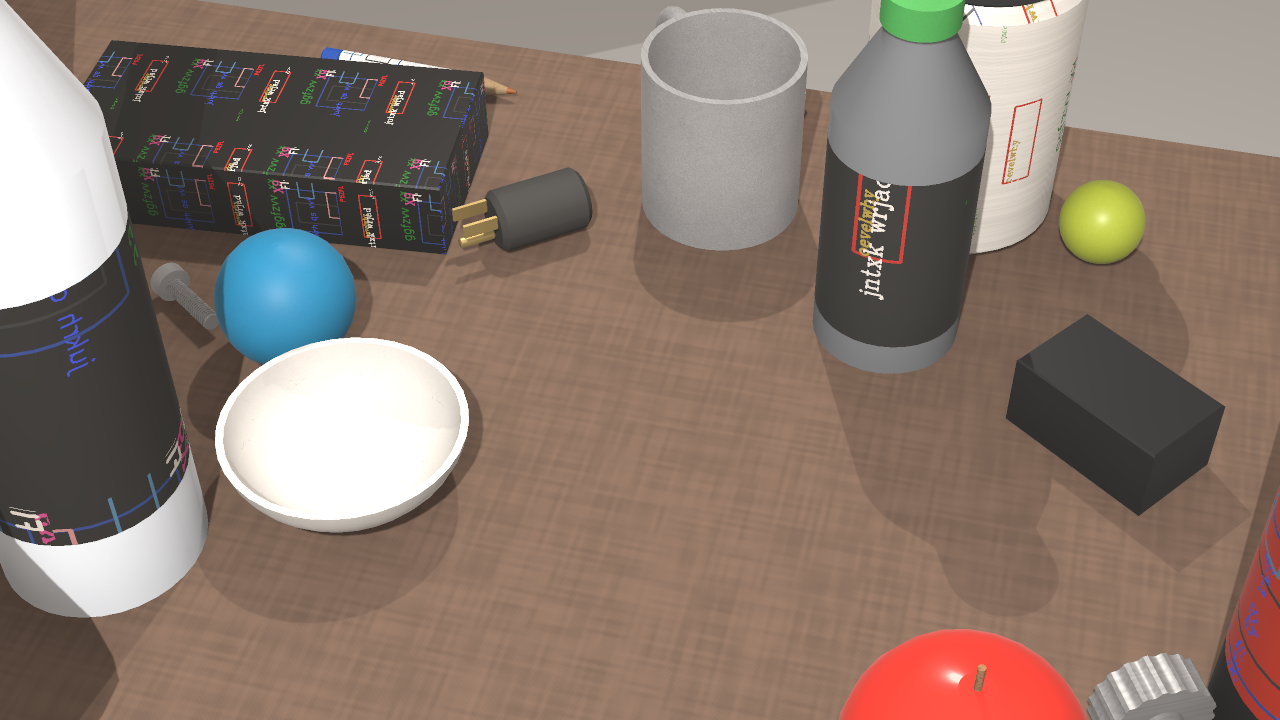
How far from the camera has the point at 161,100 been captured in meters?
0.817

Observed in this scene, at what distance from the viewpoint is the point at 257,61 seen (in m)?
0.838

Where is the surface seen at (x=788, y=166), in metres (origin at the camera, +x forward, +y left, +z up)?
(0.783, -0.064, 0.084)

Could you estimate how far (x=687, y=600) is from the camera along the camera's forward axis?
65.8 cm

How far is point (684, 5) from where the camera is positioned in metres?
2.147

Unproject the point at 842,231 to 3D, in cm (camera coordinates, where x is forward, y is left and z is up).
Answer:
(70.4, -7.9, 5.0)

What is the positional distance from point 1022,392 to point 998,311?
0.071 metres

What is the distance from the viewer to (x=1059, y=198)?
822mm

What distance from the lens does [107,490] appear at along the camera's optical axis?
24.22 inches

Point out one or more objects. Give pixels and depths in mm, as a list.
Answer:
- mug (721, 146): 758 mm
- ball (283, 293): 706 mm

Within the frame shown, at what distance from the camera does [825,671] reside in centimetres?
63.5

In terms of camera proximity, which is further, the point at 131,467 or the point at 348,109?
the point at 348,109

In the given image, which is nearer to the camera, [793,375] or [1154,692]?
[1154,692]

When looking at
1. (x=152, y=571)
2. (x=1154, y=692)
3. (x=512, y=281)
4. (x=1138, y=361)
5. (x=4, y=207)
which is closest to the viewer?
(x=4, y=207)

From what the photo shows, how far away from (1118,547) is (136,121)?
0.458 m

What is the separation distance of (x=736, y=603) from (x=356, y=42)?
400 millimetres

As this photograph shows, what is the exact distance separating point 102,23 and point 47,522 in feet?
1.287

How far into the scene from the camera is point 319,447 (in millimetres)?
708
